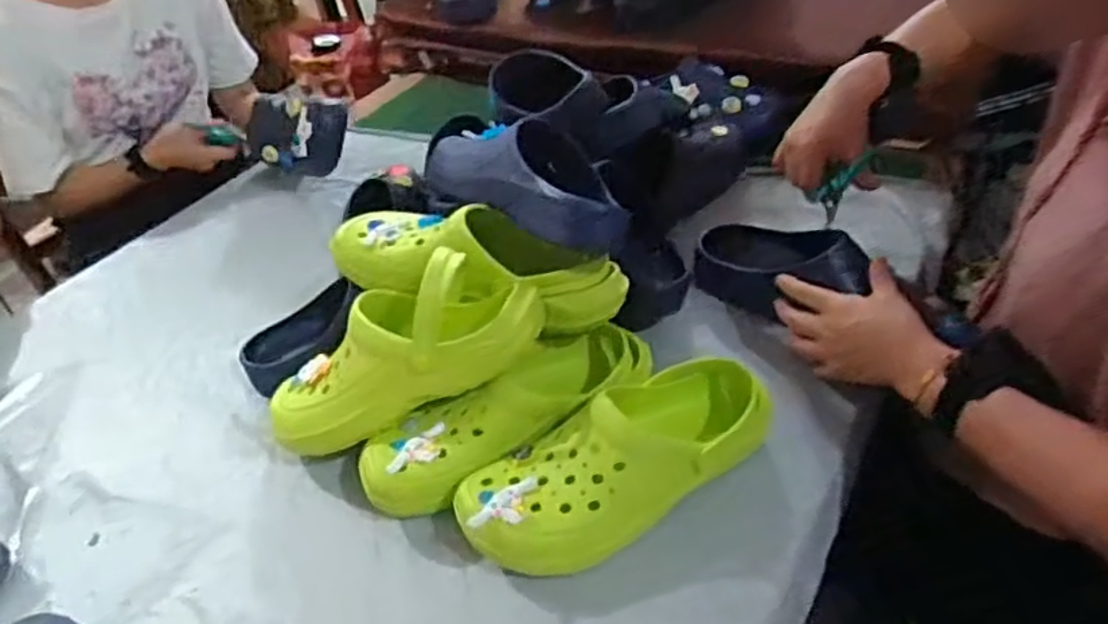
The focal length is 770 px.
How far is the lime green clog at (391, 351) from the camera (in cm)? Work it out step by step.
Endpoints: (276, 441), (534, 287)
True span ≈ 26.7 cm
Span in the image = sqrt((534 - 276)^2 + (441 - 287)^2) = 300 px
Depth = focal length * true span / span in the image = 770 * 26.7 / 300 = 68.5 cm
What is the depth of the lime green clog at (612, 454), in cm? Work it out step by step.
Endpoints: (479, 552), (757, 376)
True span ≈ 27.8 cm
Span in the image = sqrt((757 - 479)^2 + (552 - 376)^2) = 329 px
Depth = focal length * true span / span in the image = 770 * 27.8 / 329 = 65.1 cm
